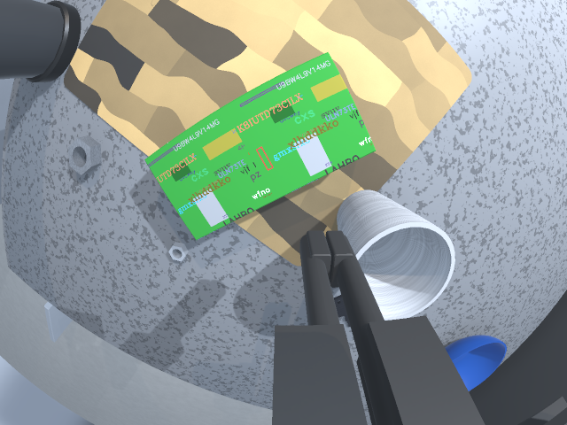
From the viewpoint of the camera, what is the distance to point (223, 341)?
29.9 centimetres

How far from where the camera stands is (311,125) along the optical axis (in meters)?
0.163

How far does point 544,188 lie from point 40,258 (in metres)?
0.683

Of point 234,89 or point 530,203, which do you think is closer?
point 234,89

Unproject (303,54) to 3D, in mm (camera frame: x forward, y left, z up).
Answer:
(182, -16, 124)

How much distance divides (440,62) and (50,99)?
387mm

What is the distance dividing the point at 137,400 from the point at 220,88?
2575 mm

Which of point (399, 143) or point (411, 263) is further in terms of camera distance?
point (399, 143)

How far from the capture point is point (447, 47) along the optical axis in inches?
6.74

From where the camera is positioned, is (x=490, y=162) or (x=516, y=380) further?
(x=516, y=380)

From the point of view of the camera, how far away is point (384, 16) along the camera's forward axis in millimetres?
166

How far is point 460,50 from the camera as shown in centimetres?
17.2

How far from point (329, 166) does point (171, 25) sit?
17.8 cm

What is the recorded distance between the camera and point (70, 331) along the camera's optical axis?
4.454ft

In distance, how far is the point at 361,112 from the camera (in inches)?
7.82

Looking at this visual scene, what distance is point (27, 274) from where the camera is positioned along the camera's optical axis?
281 mm

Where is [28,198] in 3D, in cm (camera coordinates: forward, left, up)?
(23.3, 33.1, 1.8)
